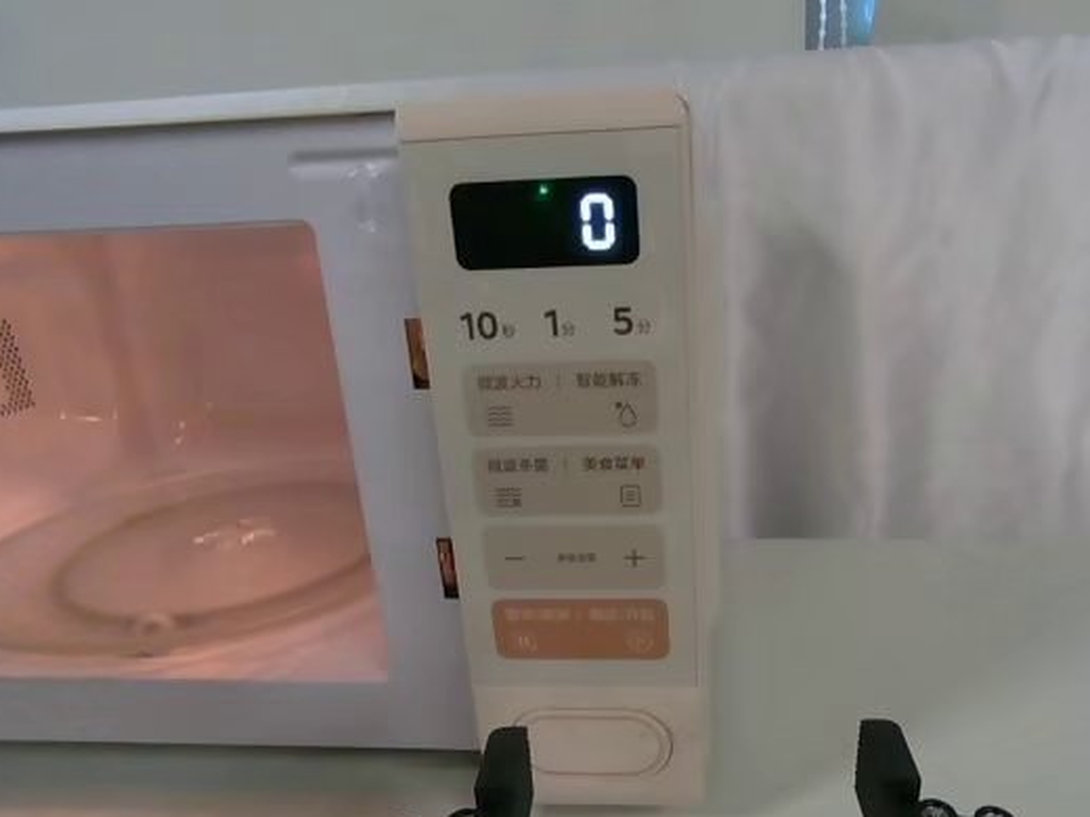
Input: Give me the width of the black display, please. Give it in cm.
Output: 2.4 cm
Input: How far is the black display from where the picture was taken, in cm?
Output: 23.1 cm
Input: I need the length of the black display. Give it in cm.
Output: 5.2 cm
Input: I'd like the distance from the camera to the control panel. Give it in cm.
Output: 25.0 cm
